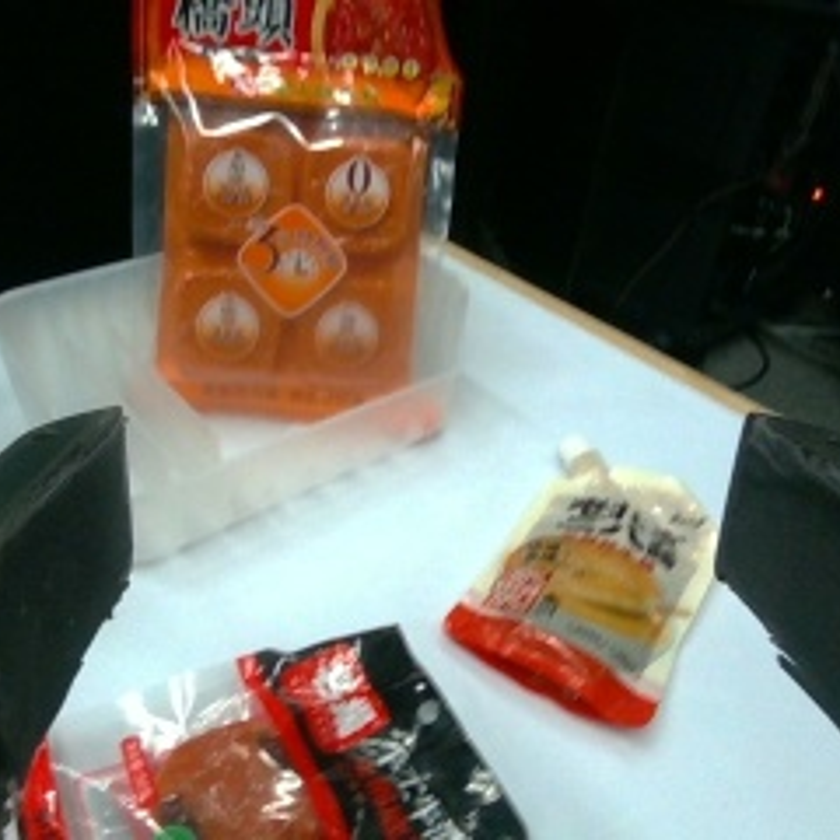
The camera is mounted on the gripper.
- After flipping this image so top swaps with bottom, is the red-and-black packet @ (285, 750) on the left or right?
- left
- To make the centring error on the red-and-black packet @ (285, 750) worse, should the camera be rotated left or right?
- right
